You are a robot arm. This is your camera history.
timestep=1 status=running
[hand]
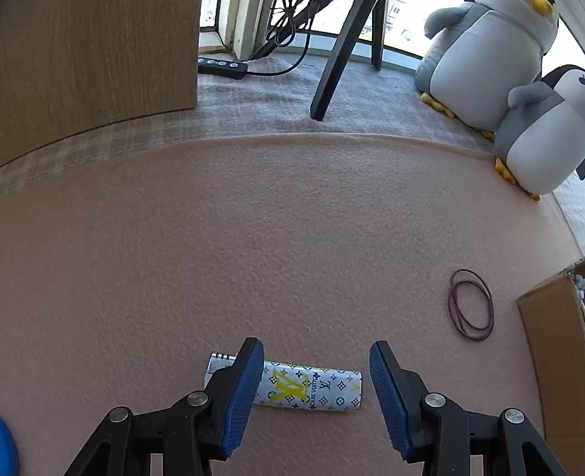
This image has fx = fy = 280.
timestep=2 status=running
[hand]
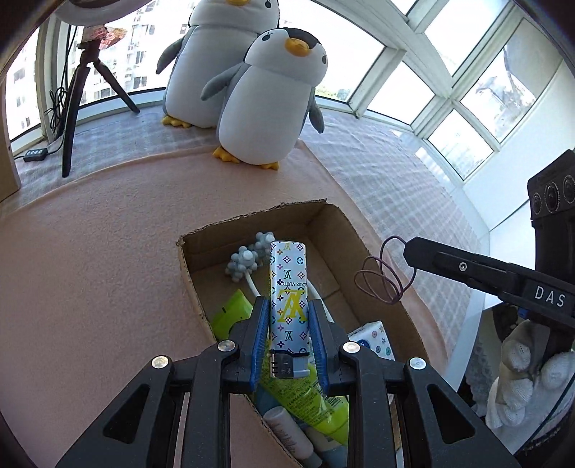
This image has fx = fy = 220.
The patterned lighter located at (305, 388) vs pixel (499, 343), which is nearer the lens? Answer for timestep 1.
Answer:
patterned lighter located at (305, 388)
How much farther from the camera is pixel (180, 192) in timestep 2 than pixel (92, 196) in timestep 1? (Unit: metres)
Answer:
0.079
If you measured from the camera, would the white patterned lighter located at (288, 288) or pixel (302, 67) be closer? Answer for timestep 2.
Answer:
white patterned lighter located at (288, 288)
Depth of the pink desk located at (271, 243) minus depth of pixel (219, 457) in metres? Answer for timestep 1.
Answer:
0.117
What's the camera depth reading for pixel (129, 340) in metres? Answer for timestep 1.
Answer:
0.129
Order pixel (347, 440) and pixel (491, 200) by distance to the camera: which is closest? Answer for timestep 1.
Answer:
pixel (347, 440)
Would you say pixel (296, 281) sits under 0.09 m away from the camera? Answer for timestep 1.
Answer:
no
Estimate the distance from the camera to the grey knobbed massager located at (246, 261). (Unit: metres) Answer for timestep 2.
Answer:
0.180
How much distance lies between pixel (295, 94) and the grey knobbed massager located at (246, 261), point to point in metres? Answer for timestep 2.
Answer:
0.209
